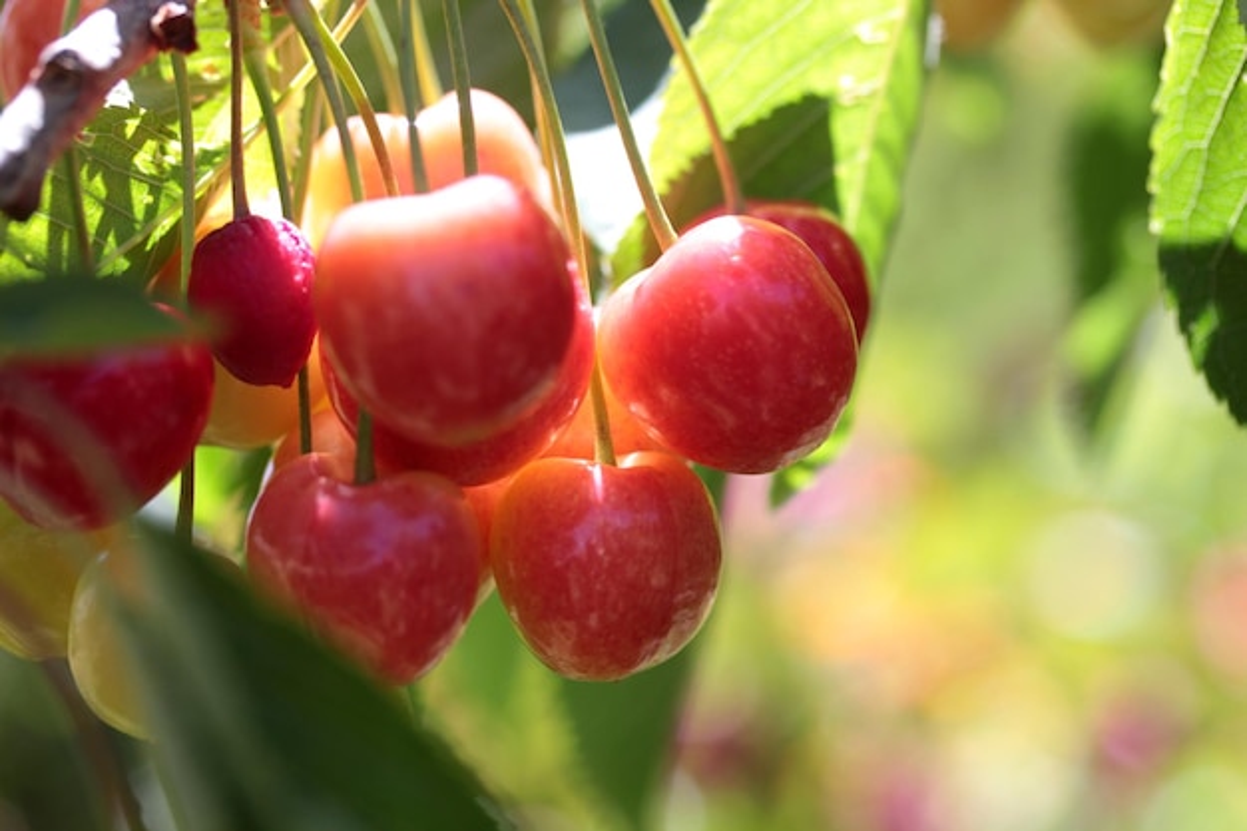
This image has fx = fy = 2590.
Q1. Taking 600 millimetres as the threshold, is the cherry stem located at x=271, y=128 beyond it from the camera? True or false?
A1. false

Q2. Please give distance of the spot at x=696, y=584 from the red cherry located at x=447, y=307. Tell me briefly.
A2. 46 millimetres or so.

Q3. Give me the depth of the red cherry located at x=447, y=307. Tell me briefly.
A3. Estimated at 211 millimetres.

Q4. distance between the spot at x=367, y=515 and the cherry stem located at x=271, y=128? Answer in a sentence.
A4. I get 40 millimetres.

